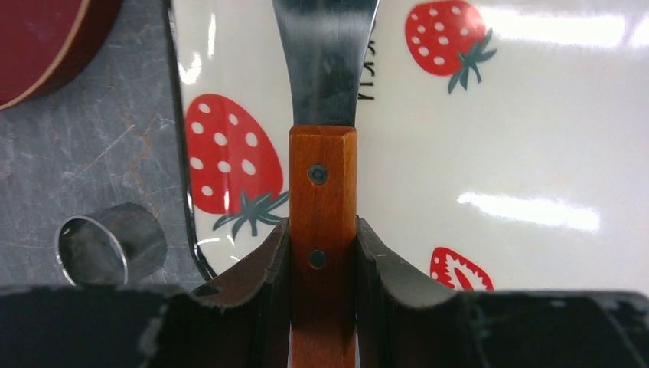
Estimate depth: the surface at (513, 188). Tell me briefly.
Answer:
The depth is 157 mm.
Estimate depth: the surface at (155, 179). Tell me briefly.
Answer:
The depth is 222 mm.
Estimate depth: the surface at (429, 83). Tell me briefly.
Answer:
The depth is 156 mm.
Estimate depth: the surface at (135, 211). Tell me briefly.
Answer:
The depth is 225 mm.
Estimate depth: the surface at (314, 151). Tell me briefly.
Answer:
The depth is 106 mm.
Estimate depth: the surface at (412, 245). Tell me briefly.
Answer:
The depth is 177 mm.
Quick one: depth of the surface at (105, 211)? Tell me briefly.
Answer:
Roughly 217 mm from the viewpoint.
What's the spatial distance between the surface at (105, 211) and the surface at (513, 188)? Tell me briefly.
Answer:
approx 244 mm
